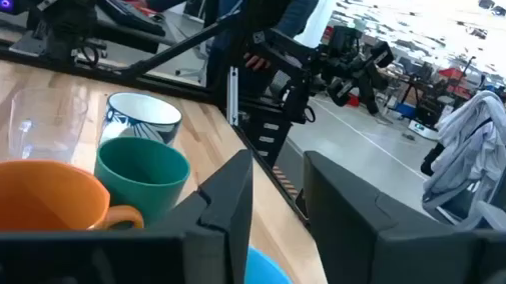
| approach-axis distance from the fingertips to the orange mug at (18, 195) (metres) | 0.102 |
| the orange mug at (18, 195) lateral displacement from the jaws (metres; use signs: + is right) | -0.180 |
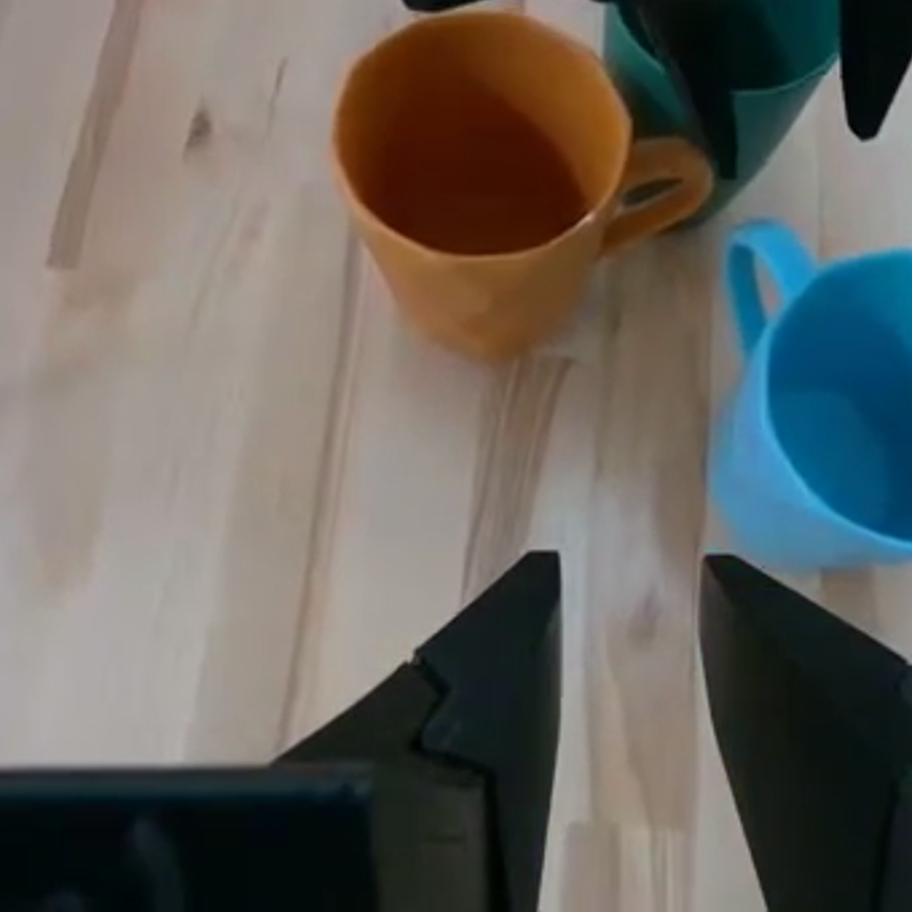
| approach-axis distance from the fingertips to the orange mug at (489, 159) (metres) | 0.242 |
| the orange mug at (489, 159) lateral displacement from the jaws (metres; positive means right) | -0.035 |
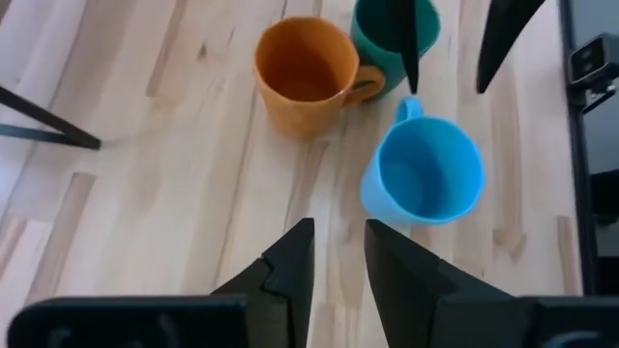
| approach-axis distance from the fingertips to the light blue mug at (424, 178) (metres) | 0.210 |
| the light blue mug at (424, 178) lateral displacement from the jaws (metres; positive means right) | 0.106 |
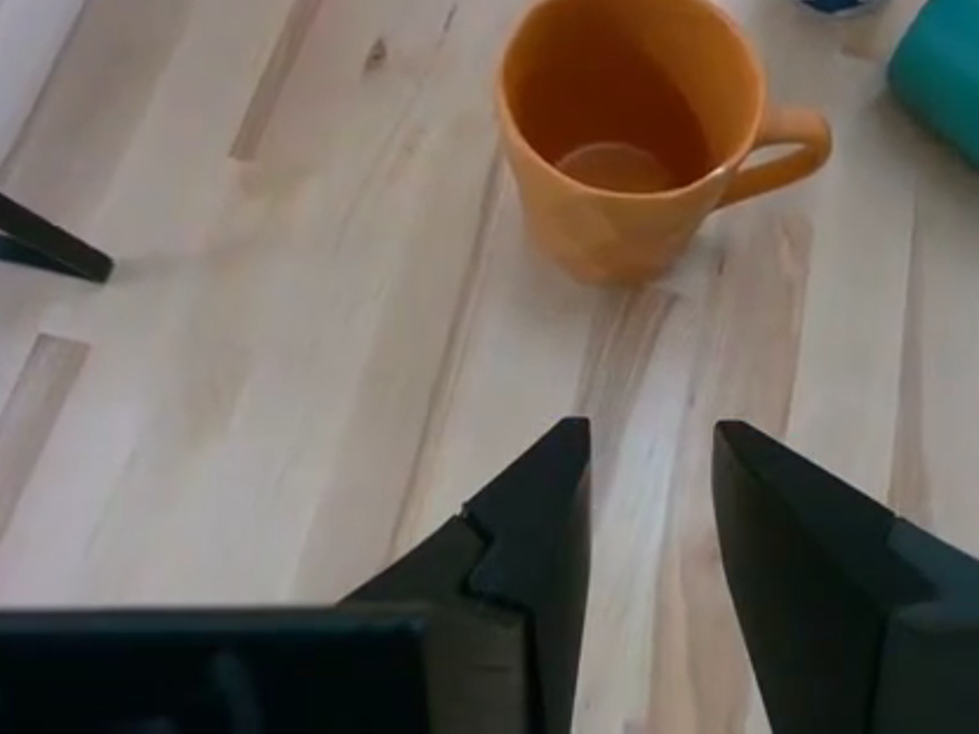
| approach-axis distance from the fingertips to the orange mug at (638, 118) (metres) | 0.234 |
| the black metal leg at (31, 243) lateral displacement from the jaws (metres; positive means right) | -0.210 |
